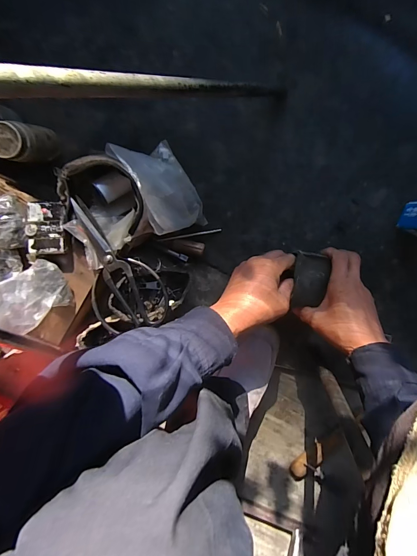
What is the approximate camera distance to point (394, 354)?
0.36m

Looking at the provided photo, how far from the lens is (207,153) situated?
48.4 centimetres

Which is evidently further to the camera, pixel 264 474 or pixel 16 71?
pixel 264 474

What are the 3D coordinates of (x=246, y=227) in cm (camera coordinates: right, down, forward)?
(6.4, -8.2, 49.9)

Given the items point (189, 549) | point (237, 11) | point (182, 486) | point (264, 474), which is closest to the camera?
point (189, 549)

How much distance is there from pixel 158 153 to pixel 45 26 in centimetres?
24.8

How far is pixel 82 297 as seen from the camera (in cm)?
49.0

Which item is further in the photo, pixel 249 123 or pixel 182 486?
pixel 249 123

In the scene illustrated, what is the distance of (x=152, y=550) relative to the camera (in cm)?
14.9

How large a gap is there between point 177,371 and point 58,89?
237 mm

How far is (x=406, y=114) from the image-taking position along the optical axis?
1.435ft

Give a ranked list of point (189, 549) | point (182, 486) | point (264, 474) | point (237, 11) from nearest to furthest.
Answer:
point (189, 549) → point (182, 486) → point (237, 11) → point (264, 474)

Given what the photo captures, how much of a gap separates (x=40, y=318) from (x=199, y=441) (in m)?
0.32

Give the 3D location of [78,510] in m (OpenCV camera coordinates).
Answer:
(-0.060, 0.110, 0.169)

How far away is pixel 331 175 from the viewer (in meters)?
0.47

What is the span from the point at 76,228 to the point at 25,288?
0.334ft

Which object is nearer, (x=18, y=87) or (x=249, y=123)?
(x=18, y=87)

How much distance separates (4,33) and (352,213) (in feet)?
1.94

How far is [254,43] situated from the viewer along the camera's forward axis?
43.3 cm

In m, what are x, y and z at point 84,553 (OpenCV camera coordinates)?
(-0.049, 0.112, 0.147)

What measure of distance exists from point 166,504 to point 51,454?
0.325ft

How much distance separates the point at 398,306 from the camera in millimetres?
500

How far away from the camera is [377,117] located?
1.447 feet
